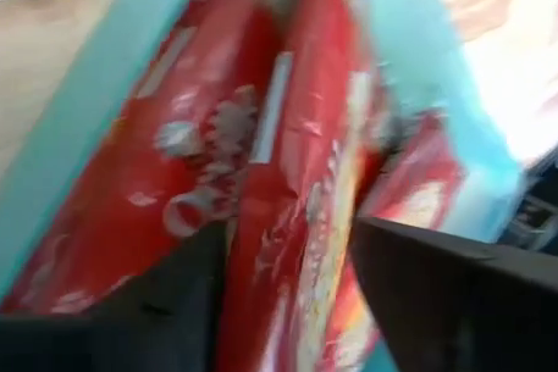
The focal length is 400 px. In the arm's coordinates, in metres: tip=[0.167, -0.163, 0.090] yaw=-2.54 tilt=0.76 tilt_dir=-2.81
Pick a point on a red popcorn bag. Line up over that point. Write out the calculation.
Red popcorn bag: at (285, 189)
Going straight down, the gripper lands at: (223, 194)
Offset right in the picture ≈ -0.010 m, ignoring height (the point only appears right of the landing spot because of the viewpoint)
Offset up in the picture ≈ 0.024 m
Picture right, in the arm's axes = (cos(yaw), sin(yaw)) = (cos(-2.54), sin(-2.54)) = (-0.824, -0.566)
Picture up, in the arm's axes = (-sin(yaw), cos(yaw)) = (0.566, -0.824)
Move = offset right × picture right + offset up × picture up = -0.010 × (-0.824, -0.566) + 0.024 × (0.566, -0.824) = (0.022, -0.014) m
Goal = tip + move = (0.167, -0.163) + (0.022, -0.014) = (0.189, -0.177) m
Length of the move = √(0.022² + (-0.014)²) = 0.026 m
Already lined up (within 0.02 m)? 0.026 ≥ 0.02, so no
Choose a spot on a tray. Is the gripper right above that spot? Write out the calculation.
Tray: at (77, 151)
Going straight down, the gripper lands at: (223, 194)
Offset right in the picture ≈ -0.029 m
Offset up in the picture ≈ 0.010 m
Picture right, in the arm's axes = (cos(yaw), sin(yaw)) = (cos(-2.54), sin(-2.54)) = (-0.824, -0.566)
Picture up, in the arm's axes = (-sin(yaw), cos(yaw)) = (0.566, -0.824)
Move = offset right × picture right + offset up × picture up = -0.029 × (-0.824, -0.566) + 0.010 × (0.566, -0.824) = (0.030, 0.008) m
Goal = tip + move = (0.167, -0.163) + (0.030, 0.008) = (0.197, -0.155) m
Length of the move = √(0.030² + 0.008²) = 0.031 m
Lined up (within 0.02 m)? 0.031 ≥ 0.02, so no
